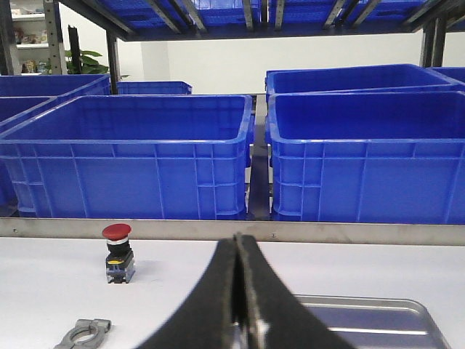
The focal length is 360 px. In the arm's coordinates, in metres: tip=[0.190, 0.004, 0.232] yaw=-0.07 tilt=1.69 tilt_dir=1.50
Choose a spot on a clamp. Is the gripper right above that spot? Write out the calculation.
Clamp: pixel (84, 333)
Spot straight below the gripper: below the picture
Offset right in the picture ≈ -0.180 m
Offset up in the picture ≈ 0.241 m
Picture right, in the arm's axes = (cos(yaw), sin(yaw)) = (cos(-0.07), sin(-0.07)) = (0.998, -0.070)
Picture up, in the arm's axes = (-sin(yaw), cos(yaw)) = (0.070, 0.998)
Move = offset right · picture right + offset up · picture up = -0.180 · (0.998, -0.070) + 0.241 · (0.070, 0.998) = (-0.163, 0.253) m
Target = tip + move = (0.190, 0.004) + (-0.163, 0.253) = (0.027, 0.257) m
Length of the move = √((-0.163)² + 0.253²) = 0.301 m
Lined up (within 0.02 m)? 0.301 ≥ 0.02, so no
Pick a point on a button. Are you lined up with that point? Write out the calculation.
Button: pixel (118, 251)
Spot straight below the gripper: below the picture
Offset right in the picture ≈ -0.169 m
Offset up in the picture ≈ 0.344 m
Picture right, in the arm's axes = (cos(yaw), sin(yaw)) = (cos(-0.07), sin(-0.07)) = (0.998, -0.070)
Picture up, in the arm's axes = (-sin(yaw), cos(yaw)) = (0.070, 0.998)
Move = offset right · picture right + offset up · picture up = -0.169 · (0.998, -0.070) + 0.344 · (0.070, 0.998) = (-0.145, 0.355) m
Target = tip + move = (0.190, 0.004) + (-0.145, 0.355) = (0.045, 0.359) m
Length of the move = √((-0.145)² + 0.355²) = 0.383 m
Lined up (within 0.02 m)? 0.383 ≥ 0.02, so no
